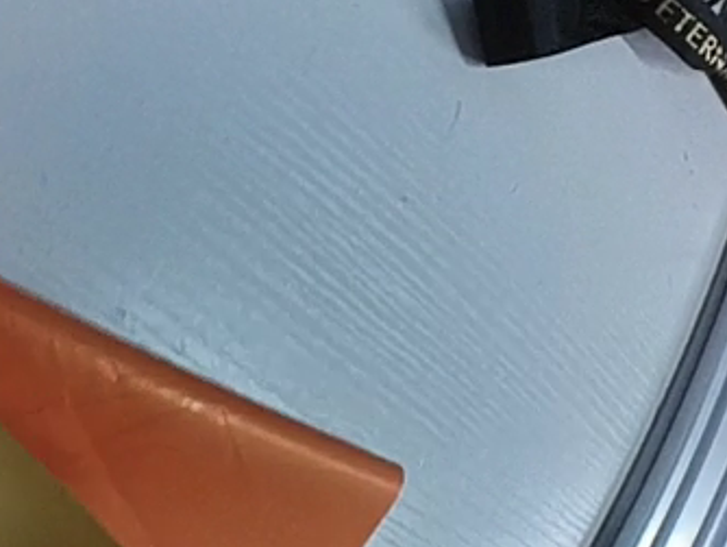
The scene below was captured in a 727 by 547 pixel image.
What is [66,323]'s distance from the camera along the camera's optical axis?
16.3 centimetres

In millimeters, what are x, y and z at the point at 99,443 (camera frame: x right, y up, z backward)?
(-62, -41, -165)

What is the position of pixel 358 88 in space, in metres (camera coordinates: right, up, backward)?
(-0.001, 0.053, -0.210)

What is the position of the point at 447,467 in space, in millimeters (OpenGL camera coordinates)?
(27, -60, -225)

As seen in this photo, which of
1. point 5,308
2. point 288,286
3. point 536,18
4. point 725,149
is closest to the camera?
point 5,308

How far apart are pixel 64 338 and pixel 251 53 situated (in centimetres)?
9.0

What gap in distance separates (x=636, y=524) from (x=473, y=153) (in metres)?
0.16

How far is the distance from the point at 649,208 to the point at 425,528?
0.507ft

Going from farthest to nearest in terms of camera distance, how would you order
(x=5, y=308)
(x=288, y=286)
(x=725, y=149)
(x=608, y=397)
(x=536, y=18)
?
(x=725, y=149)
(x=608, y=397)
(x=536, y=18)
(x=288, y=286)
(x=5, y=308)

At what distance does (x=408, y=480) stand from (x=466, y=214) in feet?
0.27

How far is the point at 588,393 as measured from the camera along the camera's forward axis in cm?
26.1

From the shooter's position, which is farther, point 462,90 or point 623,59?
point 623,59

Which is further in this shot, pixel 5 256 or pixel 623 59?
pixel 623 59

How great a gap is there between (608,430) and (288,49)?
7.05 inches

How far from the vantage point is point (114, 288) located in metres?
0.17

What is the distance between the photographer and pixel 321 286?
20.2 cm

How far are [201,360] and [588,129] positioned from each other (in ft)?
0.55

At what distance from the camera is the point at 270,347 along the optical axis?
0.634 ft

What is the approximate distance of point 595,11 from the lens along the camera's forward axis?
0.840 ft

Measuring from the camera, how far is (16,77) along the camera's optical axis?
15.8 centimetres

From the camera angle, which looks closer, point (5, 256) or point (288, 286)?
point (5, 256)

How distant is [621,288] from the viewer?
272 mm

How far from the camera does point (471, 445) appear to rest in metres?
0.23
